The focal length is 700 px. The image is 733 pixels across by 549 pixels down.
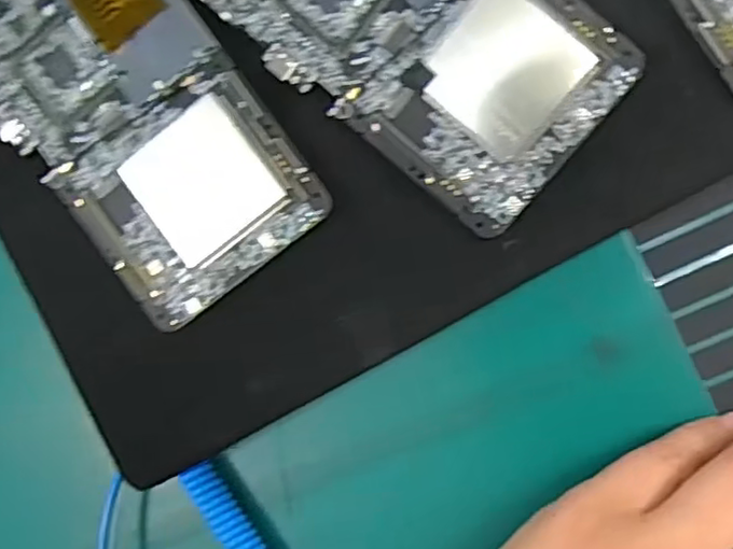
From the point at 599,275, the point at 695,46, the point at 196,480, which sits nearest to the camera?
the point at 695,46

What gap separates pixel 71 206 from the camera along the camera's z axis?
0.237m

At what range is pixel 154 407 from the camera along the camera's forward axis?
25.1 cm

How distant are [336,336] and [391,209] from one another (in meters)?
0.047

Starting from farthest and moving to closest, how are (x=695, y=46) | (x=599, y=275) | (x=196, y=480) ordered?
1. (x=196, y=480)
2. (x=599, y=275)
3. (x=695, y=46)

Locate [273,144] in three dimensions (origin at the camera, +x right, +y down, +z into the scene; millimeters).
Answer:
(-29, -40, 221)

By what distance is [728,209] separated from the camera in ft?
0.721

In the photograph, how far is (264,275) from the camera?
232 millimetres

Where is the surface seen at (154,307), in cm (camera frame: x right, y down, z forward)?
(-6.9, 1.1, 23.6)

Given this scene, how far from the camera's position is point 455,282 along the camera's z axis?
22.7cm

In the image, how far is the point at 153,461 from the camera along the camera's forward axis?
0.812 ft

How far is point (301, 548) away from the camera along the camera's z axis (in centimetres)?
25.1

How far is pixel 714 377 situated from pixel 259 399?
0.154 metres

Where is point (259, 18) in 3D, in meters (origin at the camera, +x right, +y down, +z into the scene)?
(-0.033, -0.080, 0.223)

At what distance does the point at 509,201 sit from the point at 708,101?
67mm

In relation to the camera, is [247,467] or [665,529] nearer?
[665,529]

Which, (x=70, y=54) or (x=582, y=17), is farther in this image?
(x=70, y=54)

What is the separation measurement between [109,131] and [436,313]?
0.121m

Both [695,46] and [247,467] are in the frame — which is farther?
[247,467]

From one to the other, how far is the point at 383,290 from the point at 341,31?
0.270ft

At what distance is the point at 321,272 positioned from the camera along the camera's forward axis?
0.757 feet

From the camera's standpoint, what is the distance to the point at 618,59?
0.669 feet

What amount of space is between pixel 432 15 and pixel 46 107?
127 millimetres
